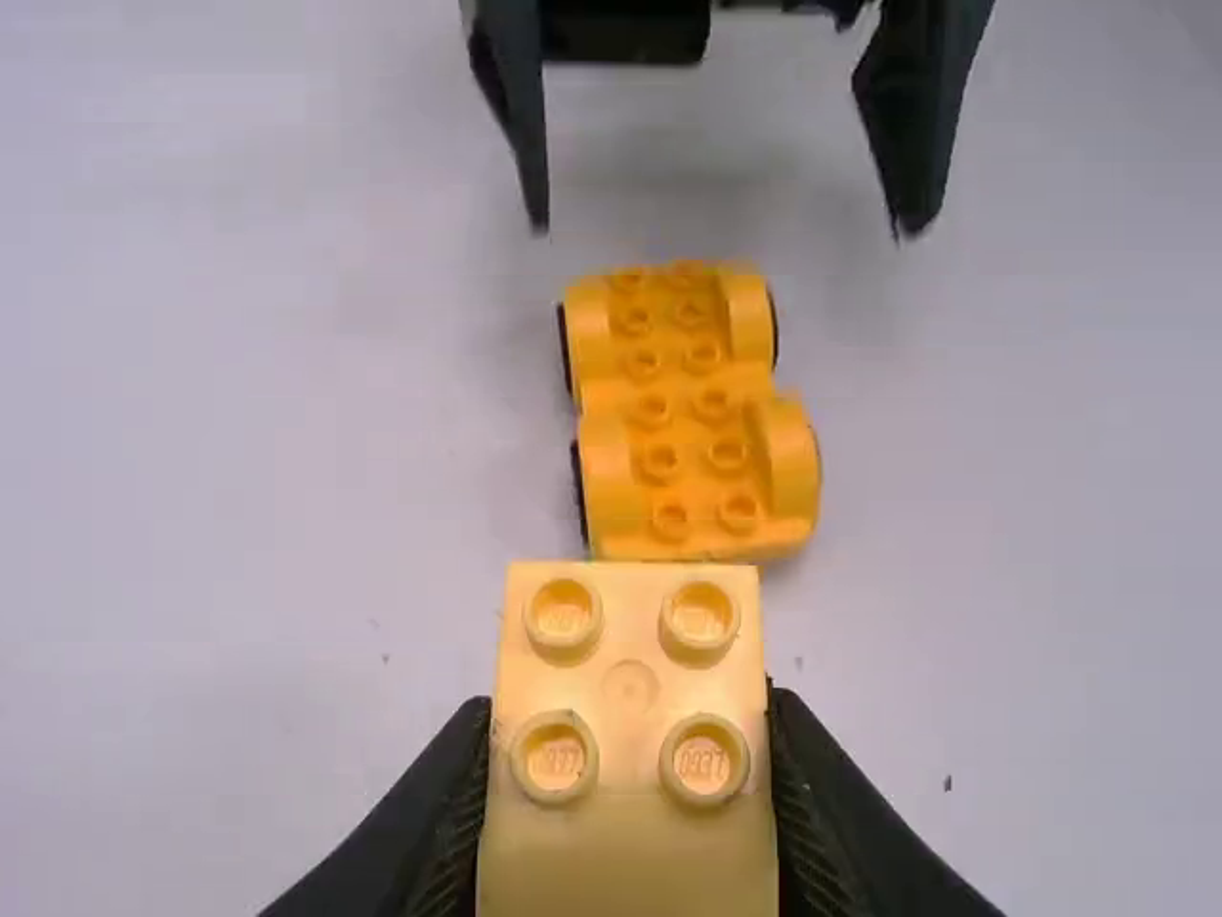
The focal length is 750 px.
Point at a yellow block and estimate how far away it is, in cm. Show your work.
Pixel: (631, 793)
Edges: (493, 740), (766, 740)
Size in the image = 766 - 493 = 273 px
True size ≈ 3.1 cm
Distance from the camera = focal length · true size / size in the image = 750 · 3.1 / 273 = 8.5 cm
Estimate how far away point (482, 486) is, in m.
0.205
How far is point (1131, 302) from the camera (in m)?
0.239
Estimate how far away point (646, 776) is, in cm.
8.2
